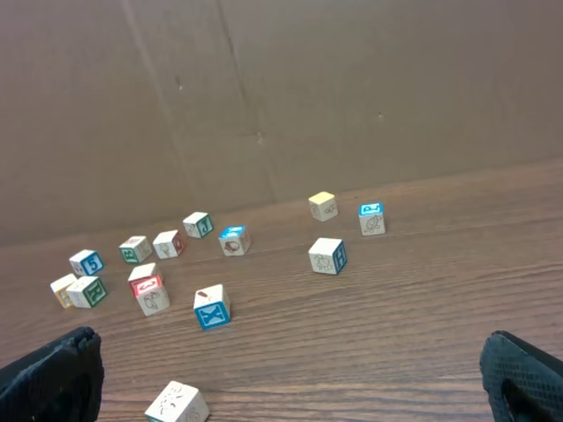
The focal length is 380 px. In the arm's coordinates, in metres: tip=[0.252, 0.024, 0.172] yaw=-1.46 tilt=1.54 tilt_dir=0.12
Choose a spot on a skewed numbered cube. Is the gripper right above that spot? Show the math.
Skewed numbered cube: at (188, 403)
Going straight down, the gripper lands: below the picture
Gap right in the picture ≈ -0.125 m
Gap up in the picture ≈ 0.119 m
Picture right, in the arm's axes = (cos(yaw), sin(yaw)) = (cos(-1.46), sin(-1.46)) = (0.111, -0.994)
Picture up, in the arm's axes = (-sin(yaw), cos(yaw)) = (0.994, 0.111)
Move = gap right × picture right + gap up × picture up = -0.125 × (0.111, -0.994) + 0.119 × (0.994, 0.111) = (0.104, 0.137) m
Goal = tip + move = (0.252, 0.024) + (0.104, 0.137) = (0.356, 0.161) m
Length of the move = √(0.104² + 0.137²) = 0.172 m
Lined up (within 0.02 m)? 0.172 ≥ 0.02, so no
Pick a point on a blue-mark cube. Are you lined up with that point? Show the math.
Blue-mark cube: at (211, 298)
Going straight down, the gripper lands: below the picture
Gap right in the picture ≈ -0.135 m
Gap up in the picture ≈ 0.244 m
Picture right, in the arm's axes = (cos(yaw), sin(yaw)) = (cos(-1.46), sin(-1.46)) = (0.111, -0.994)
Picture up, in the arm's axes = (-sin(yaw), cos(yaw)) = (0.994, 0.111)
Move = gap right × picture right + gap up × picture up = -0.135 × (0.111, -0.994) + 0.244 × (0.994, 0.111) = (0.228, 0.161) m
Goal = tip + move = (0.252, 0.024) + (0.228, 0.161) = (0.480, 0.185) m
Length of the move = √(0.228² + 0.161²) = 0.279 m
Lined up (within 0.02 m)? 0.279 ≥ 0.02, so no
